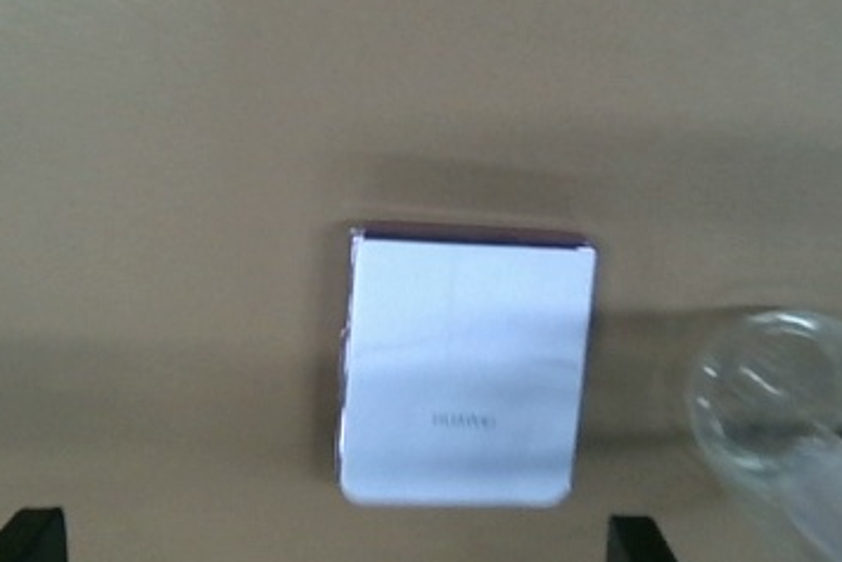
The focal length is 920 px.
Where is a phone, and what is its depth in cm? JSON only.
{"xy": [468, 368], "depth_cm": 28.3}
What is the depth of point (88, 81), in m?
0.270
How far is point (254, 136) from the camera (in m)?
0.277
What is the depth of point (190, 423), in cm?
29.1
